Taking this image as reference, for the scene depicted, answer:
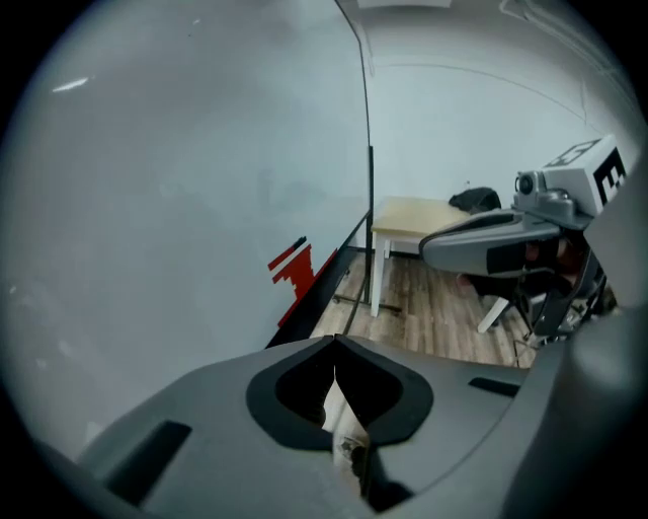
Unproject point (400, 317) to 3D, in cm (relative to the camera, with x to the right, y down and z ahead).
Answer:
(57.5, 45.6, 111.0)

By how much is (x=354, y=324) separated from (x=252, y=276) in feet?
3.589

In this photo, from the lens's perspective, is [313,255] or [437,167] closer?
[313,255]

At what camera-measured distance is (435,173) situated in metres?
1.188

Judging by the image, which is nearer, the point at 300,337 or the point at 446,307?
the point at 300,337

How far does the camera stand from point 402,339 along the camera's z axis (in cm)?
95.7

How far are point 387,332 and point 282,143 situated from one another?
1197 millimetres

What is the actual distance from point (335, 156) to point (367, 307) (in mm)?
1142

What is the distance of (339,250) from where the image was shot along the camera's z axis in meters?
0.431

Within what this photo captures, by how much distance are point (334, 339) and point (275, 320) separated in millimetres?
148

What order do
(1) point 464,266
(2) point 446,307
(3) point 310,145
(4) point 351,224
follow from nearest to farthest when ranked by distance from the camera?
(1) point 464,266
(3) point 310,145
(4) point 351,224
(2) point 446,307

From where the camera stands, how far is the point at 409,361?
0.062m

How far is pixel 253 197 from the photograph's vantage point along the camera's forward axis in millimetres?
159

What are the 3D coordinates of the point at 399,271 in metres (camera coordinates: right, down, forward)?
(0.783, 0.118, 1.587)

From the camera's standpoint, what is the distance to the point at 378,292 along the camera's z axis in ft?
3.308

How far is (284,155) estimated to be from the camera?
187mm

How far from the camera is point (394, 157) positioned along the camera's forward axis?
128.2cm
